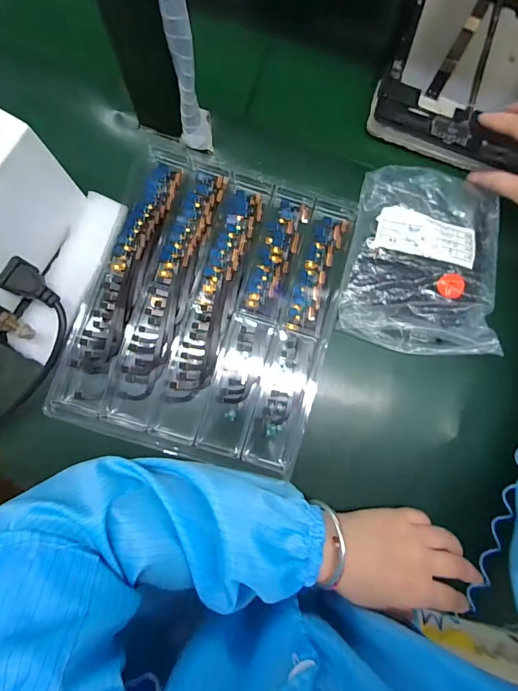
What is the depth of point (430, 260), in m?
0.33
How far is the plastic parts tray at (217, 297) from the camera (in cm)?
33.0
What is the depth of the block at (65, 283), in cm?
32.1
